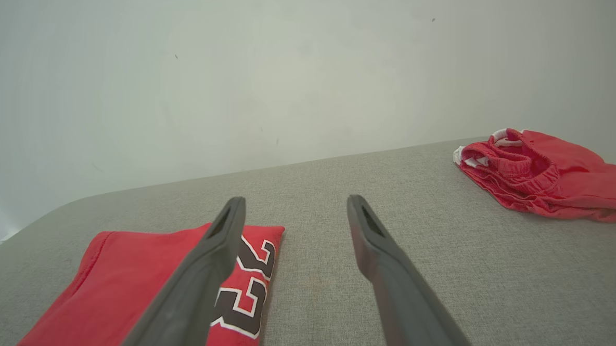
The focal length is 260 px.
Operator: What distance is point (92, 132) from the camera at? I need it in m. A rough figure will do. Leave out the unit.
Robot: 0.71
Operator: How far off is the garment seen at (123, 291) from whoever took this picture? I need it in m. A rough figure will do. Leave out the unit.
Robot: 0.20
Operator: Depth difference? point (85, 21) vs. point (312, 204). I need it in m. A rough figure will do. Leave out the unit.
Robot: 0.26
